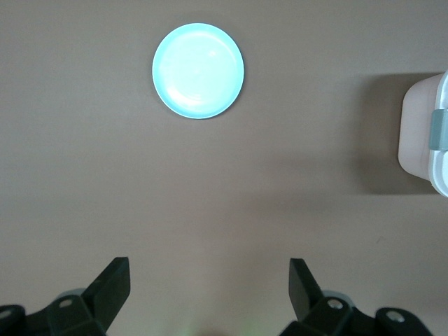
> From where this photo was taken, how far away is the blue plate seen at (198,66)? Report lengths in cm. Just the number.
55.6
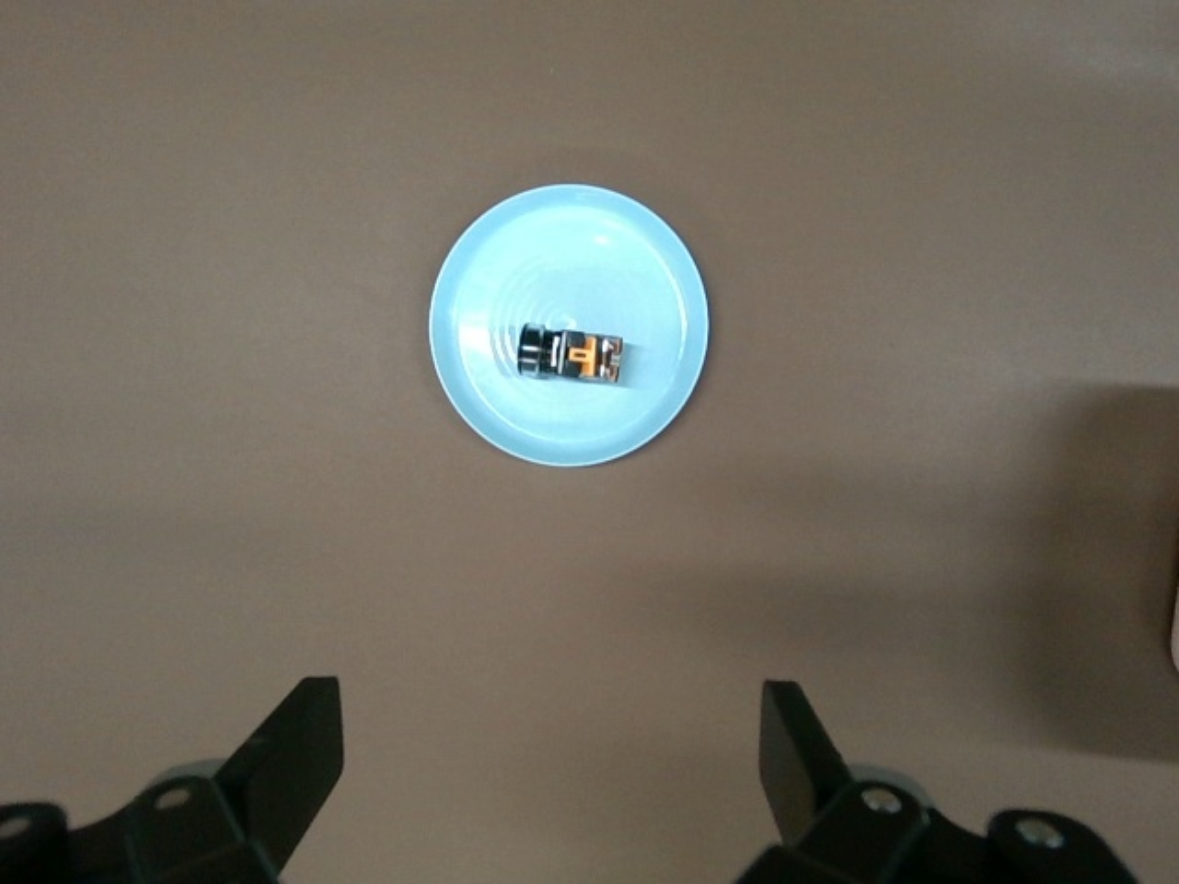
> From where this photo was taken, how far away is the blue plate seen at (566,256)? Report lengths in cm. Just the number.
48.2
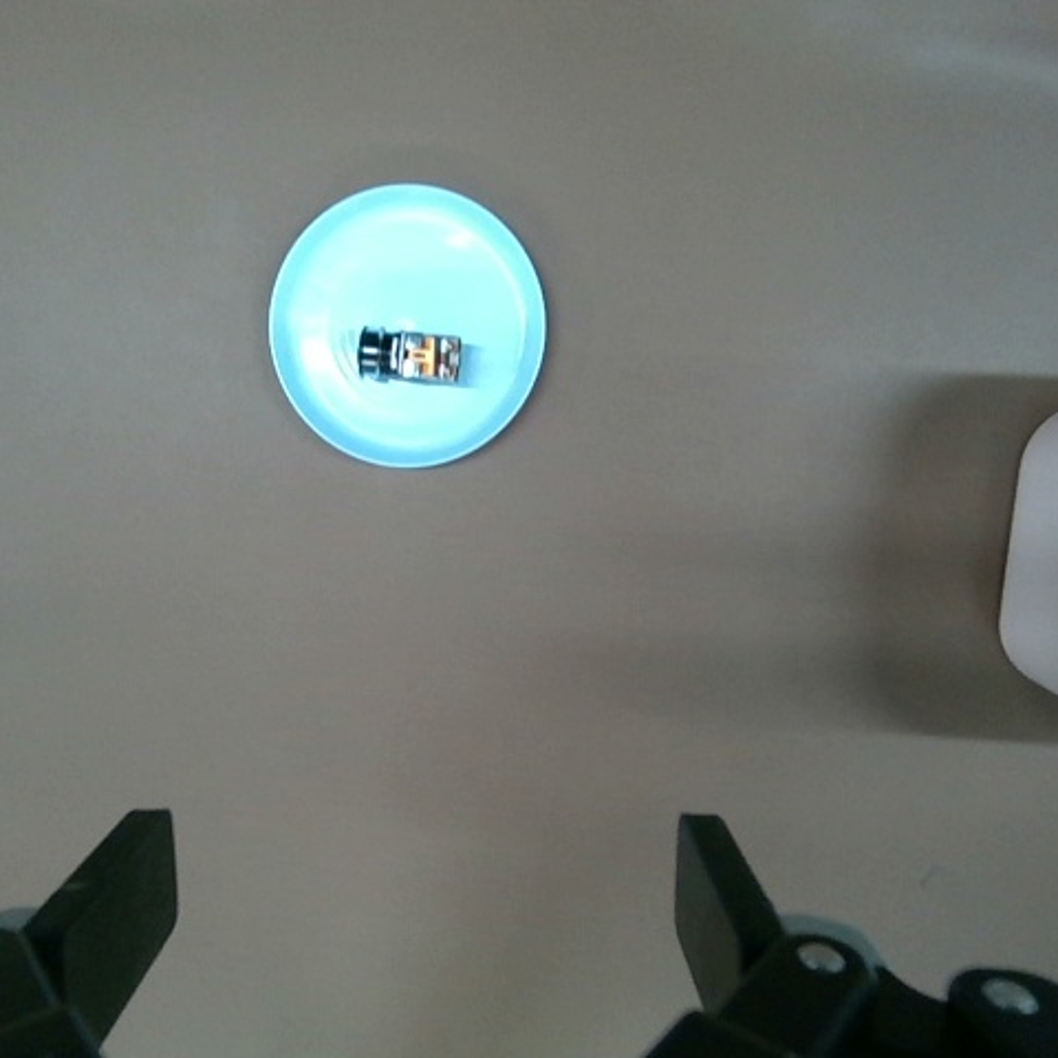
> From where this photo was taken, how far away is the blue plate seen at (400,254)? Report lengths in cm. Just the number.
57.8
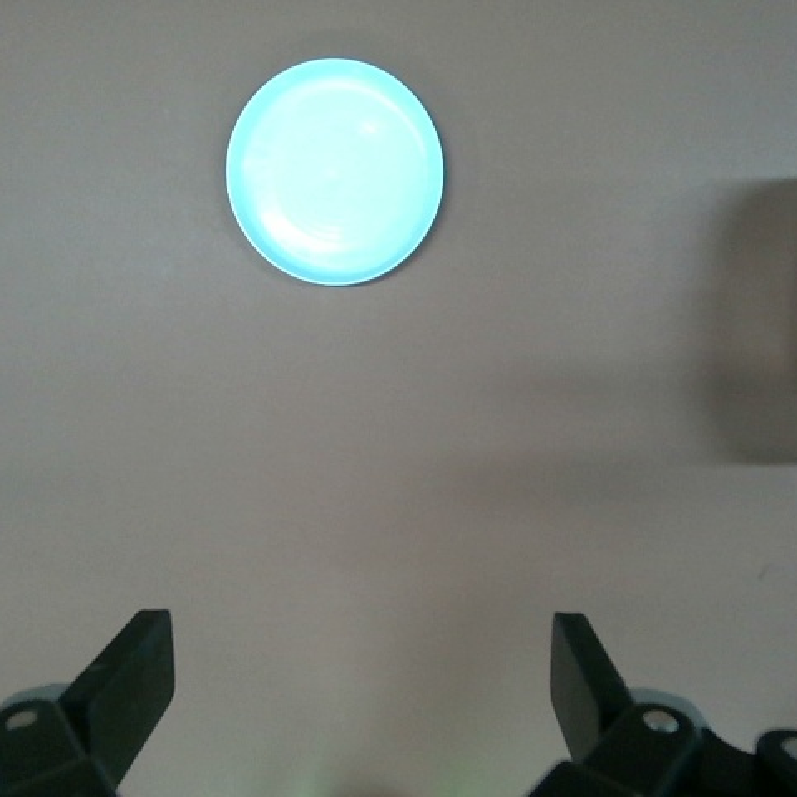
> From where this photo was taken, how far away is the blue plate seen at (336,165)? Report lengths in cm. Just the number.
55.8
